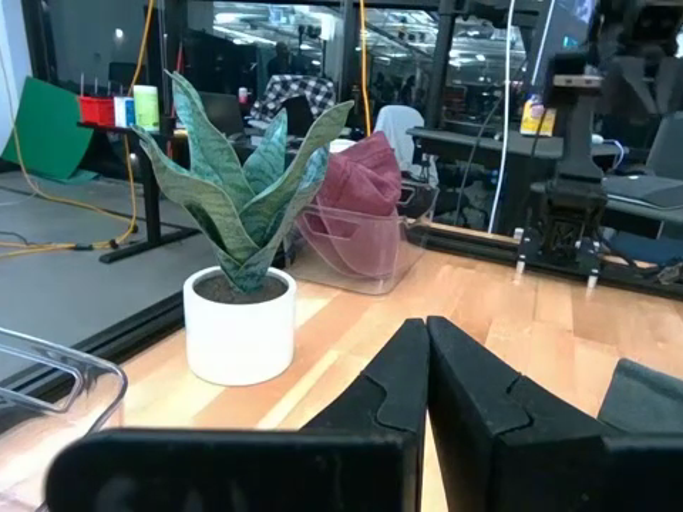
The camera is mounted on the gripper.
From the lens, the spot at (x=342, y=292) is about five hundred ninety-four millimetres away.
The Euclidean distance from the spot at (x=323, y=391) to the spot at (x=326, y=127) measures two hundred eighteen millimetres.
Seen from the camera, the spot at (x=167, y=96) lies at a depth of two thousand six hundred twenty-nine millimetres.
